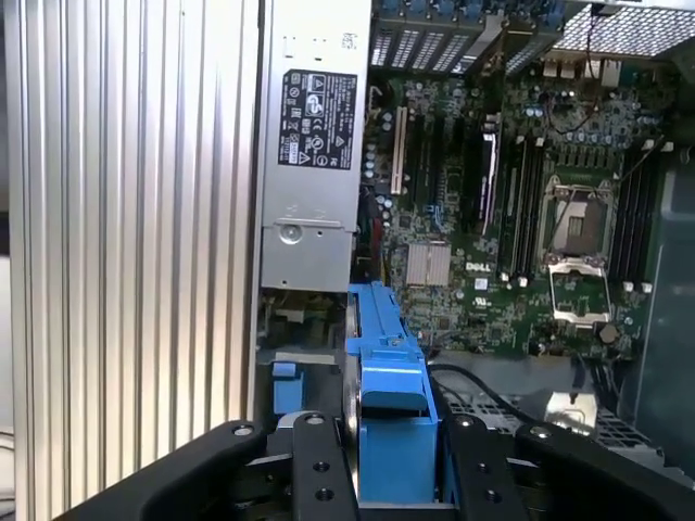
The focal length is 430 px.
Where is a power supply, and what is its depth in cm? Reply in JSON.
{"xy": [310, 163], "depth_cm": 29.5}
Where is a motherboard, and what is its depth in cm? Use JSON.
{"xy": [500, 240], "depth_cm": 45.2}
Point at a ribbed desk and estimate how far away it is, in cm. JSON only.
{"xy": [131, 217], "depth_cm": 45.6}
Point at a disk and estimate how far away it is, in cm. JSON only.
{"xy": [386, 370], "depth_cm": 12.5}
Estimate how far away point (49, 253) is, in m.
0.462
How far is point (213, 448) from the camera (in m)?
0.099
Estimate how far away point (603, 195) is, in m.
0.449
